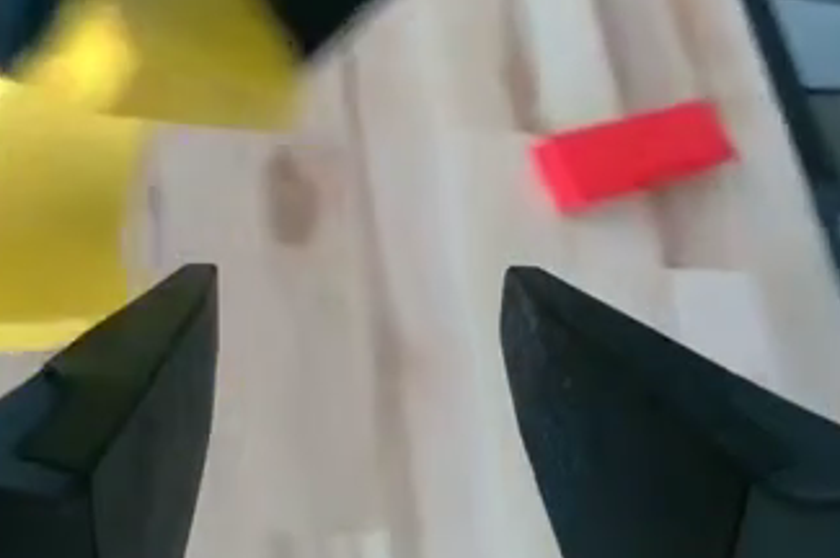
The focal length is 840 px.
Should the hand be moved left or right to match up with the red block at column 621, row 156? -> right
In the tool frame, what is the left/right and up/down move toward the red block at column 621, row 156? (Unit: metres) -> Shift 0.12 m right and 0.06 m down.
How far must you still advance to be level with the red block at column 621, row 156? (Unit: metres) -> Around 0.22 m forward.
